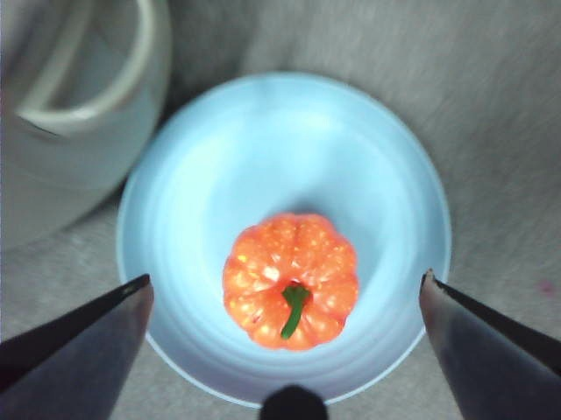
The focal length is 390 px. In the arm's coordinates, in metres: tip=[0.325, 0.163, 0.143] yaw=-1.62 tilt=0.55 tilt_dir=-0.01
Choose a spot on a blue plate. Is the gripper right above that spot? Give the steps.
Blue plate: pixel (267, 144)
Going straight down, the gripper lands at: (289, 282)
Gap right in the image ≈ -0.017 m
Gap up in the image ≈ 0.091 m
Image right, in the arm's axes = (cos(yaw), sin(yaw)) = (cos(-1.62), sin(-1.62)) = (-0.049, -0.999)
Image up, in the arm's axes = (-sin(yaw), cos(yaw)) = (0.999, -0.049)
Move = gap right · image right + gap up · image up = -0.017 · (-0.049, -0.999) + 0.091 · (0.999, -0.049) = (0.092, 0.013) m
Target = tip + move = (0.325, 0.163) + (0.092, 0.013) = (0.417, 0.176) m
Length of the move = √(0.092² + 0.013²) = 0.093 m
Lined up (within 0.02 m)? 0.093 ≥ 0.02, so no
